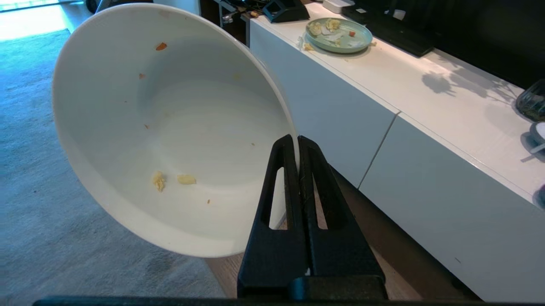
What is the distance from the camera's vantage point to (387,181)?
2.434ft

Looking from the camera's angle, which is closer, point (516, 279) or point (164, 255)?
point (516, 279)

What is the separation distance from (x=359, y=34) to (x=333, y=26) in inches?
3.45

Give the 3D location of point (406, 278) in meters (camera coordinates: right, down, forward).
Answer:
(0.389, 0.360, 0.791)

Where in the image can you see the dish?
(170,127)

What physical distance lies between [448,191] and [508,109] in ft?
0.904

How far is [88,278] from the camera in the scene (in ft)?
2.376

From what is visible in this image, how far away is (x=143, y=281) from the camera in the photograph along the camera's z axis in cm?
72.9

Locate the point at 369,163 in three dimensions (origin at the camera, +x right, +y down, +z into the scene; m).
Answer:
(0.269, 0.026, 0.765)

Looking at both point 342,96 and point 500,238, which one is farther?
point 342,96

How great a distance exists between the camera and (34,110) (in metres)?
1.141

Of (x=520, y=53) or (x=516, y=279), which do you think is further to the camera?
(x=520, y=53)

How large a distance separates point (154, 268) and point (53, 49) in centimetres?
141.7

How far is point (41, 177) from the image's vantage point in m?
0.921

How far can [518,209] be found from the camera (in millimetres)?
509

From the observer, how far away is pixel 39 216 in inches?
32.71

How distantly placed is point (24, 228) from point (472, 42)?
140.5 cm

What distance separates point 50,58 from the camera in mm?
1410
